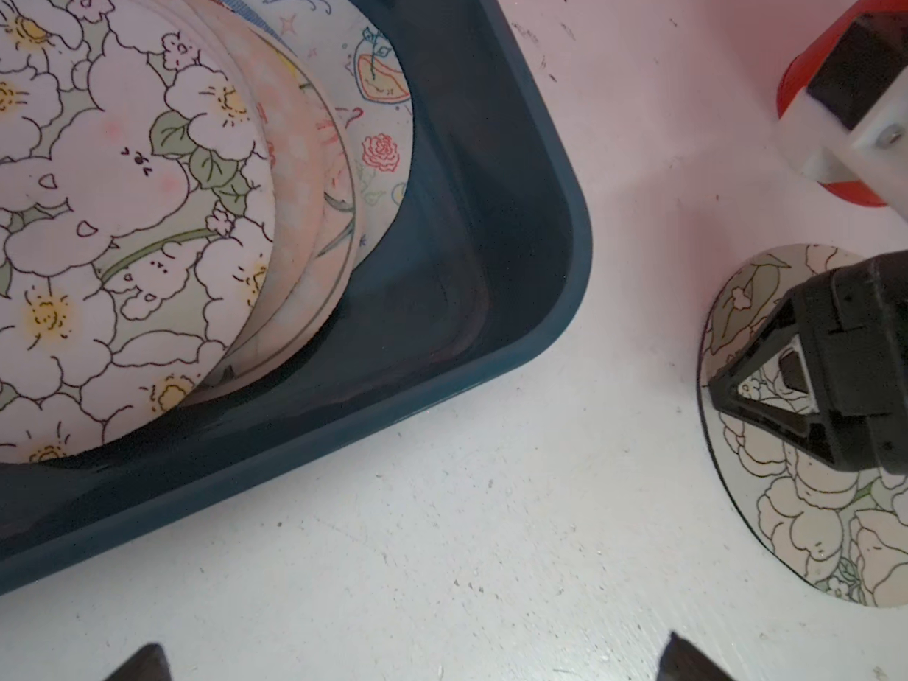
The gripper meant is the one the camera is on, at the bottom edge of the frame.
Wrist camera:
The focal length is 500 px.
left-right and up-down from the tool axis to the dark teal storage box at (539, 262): Right 0.05 m and up 0.04 m
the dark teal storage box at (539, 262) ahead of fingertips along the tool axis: 0.13 m
